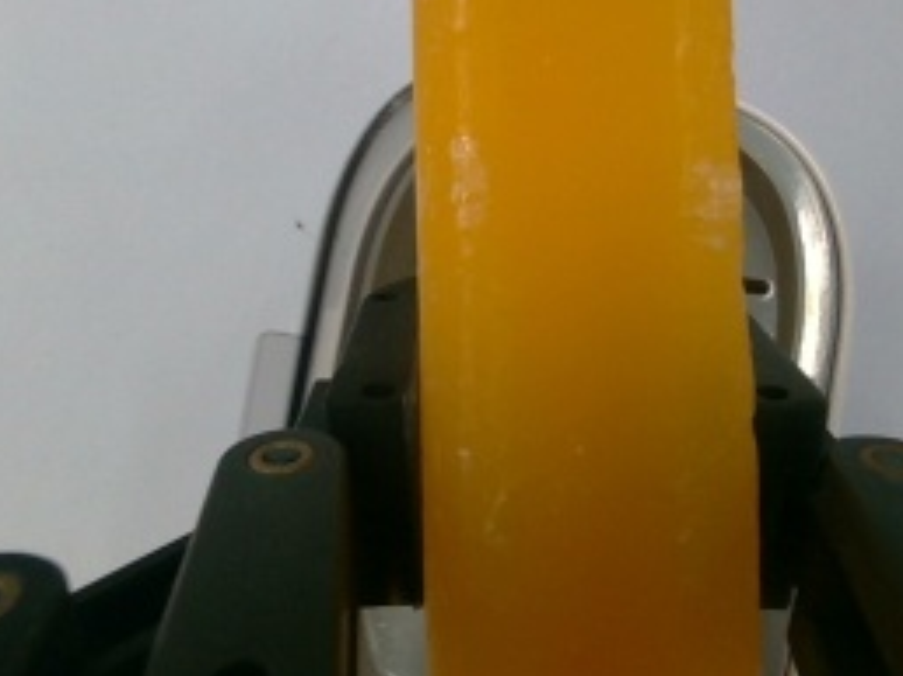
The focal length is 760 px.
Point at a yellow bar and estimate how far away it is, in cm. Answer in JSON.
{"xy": [589, 453], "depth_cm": 7.5}
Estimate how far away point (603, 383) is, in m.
0.075
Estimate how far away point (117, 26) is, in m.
0.191
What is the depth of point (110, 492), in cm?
17.8
